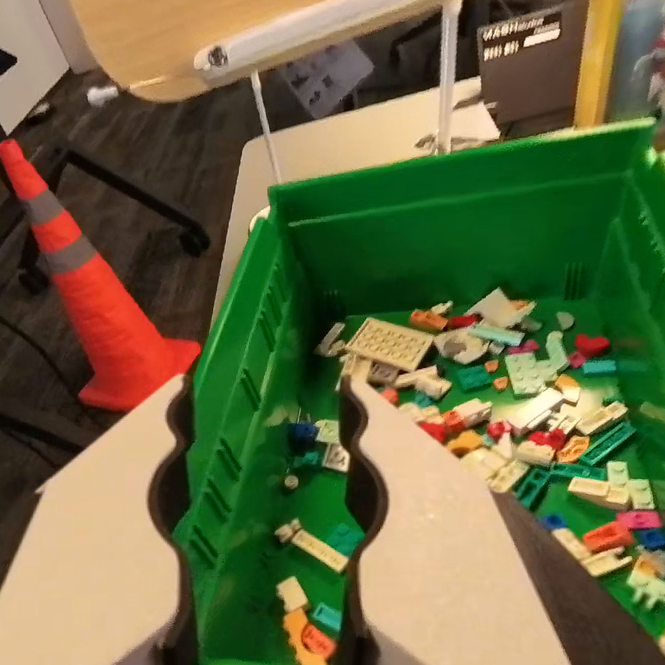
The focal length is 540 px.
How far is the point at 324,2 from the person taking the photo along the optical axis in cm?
38.3

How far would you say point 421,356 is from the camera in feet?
1.151

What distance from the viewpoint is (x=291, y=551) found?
270mm

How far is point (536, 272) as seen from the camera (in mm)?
377

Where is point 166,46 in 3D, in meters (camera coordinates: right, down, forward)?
(-0.110, -0.175, 0.380)

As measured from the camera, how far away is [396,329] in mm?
373

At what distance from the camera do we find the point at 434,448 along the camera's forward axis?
0.348 feet

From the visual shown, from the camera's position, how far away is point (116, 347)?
1437 mm

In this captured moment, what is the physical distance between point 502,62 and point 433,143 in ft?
0.389

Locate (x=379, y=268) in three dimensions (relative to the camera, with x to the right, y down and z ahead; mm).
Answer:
(28, -36, 388)

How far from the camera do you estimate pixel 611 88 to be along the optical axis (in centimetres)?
47.0

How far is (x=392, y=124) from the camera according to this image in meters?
0.663

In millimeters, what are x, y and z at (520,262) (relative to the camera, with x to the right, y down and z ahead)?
(115, -37, 375)
